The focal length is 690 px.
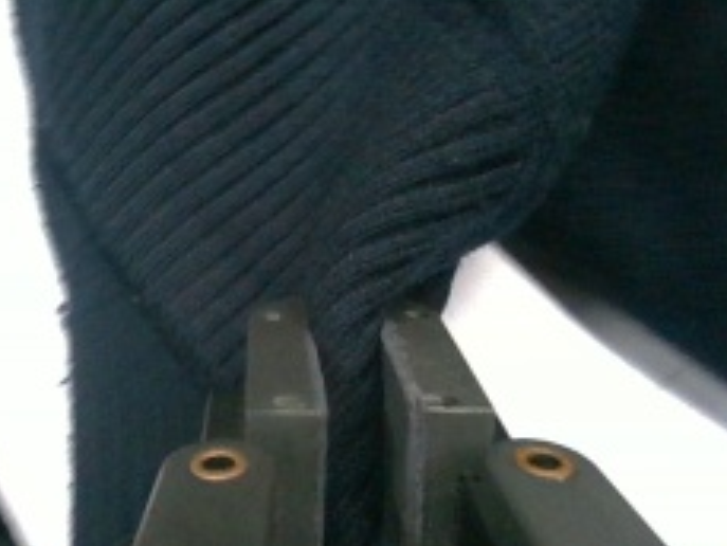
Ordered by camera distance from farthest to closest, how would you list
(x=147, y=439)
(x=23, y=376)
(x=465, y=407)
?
1. (x=23, y=376)
2. (x=147, y=439)
3. (x=465, y=407)

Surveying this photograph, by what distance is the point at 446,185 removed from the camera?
10.4 centimetres

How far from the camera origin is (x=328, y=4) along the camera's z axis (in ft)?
0.384

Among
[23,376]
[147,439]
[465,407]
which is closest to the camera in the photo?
[465,407]

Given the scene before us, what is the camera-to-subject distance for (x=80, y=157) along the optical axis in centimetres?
11.7

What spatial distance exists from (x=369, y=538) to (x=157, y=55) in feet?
0.268

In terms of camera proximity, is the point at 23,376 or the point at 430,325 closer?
the point at 430,325

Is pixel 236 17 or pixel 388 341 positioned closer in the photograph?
pixel 388 341

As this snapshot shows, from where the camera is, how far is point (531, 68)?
0.113 m

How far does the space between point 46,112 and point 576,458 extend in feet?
0.354

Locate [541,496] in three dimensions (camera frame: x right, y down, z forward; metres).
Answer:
(0.016, 0.021, 0.065)

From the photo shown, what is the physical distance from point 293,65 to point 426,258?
0.128ft

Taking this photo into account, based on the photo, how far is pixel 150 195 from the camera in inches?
4.33

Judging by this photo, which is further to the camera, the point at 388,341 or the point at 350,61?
the point at 350,61

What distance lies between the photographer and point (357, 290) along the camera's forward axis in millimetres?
99

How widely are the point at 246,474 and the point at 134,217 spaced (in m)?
0.059

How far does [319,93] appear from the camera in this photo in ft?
0.374

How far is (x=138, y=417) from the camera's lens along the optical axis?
0.105m

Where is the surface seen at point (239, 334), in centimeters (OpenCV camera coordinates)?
(-1.9, 0.9, 10.2)

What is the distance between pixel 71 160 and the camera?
11.8 centimetres

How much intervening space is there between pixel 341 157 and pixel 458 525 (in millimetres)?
59

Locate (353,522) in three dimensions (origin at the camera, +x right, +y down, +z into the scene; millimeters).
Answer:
(-1, 33, 90)

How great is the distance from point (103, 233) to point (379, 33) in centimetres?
5.7
